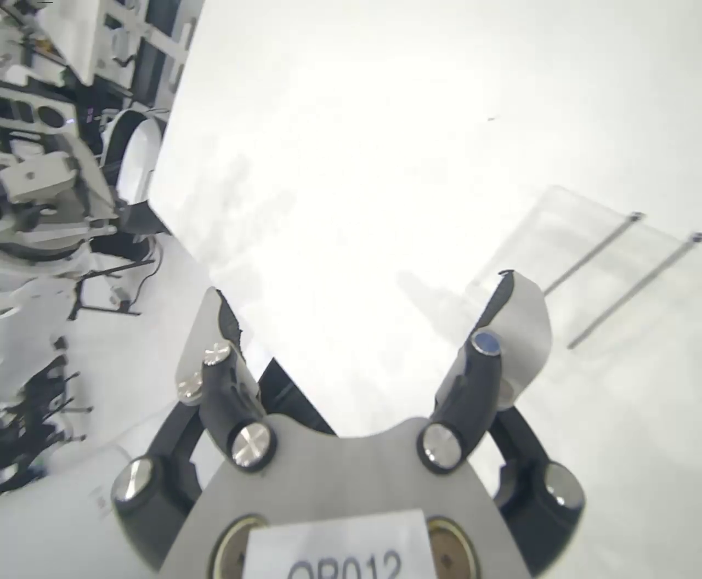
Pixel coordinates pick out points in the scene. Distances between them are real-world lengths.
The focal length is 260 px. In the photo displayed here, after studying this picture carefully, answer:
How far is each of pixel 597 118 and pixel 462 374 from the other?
232 mm

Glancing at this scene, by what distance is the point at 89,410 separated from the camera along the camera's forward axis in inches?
115.65

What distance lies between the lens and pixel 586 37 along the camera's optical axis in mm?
182

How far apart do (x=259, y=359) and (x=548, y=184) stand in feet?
3.152

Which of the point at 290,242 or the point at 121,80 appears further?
the point at 121,80

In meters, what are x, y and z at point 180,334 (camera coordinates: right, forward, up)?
(-1.298, 1.798, -0.437)

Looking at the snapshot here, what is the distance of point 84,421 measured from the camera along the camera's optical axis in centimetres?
298.8

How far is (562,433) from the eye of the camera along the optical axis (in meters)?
0.192

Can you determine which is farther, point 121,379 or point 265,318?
point 121,379

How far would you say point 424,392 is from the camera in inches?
9.55

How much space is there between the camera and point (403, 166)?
0.253 metres

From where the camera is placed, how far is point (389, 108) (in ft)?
0.854

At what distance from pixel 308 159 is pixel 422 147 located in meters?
0.146

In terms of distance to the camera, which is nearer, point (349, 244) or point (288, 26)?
point (349, 244)

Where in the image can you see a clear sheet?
[527,241]

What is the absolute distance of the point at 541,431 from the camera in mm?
199

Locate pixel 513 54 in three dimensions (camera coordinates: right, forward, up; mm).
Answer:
(131, 205, 184)

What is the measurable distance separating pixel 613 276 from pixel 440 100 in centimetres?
20.6
